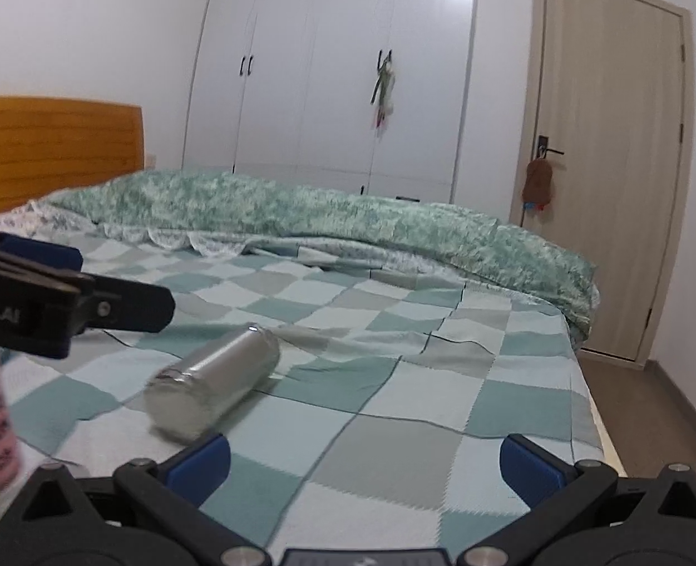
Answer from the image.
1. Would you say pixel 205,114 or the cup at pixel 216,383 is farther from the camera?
pixel 205,114
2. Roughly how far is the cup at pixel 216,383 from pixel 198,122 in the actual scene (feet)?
8.3 feet
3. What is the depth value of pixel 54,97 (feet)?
4.9 feet
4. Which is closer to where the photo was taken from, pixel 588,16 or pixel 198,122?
pixel 588,16
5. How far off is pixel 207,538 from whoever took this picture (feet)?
0.2 feet
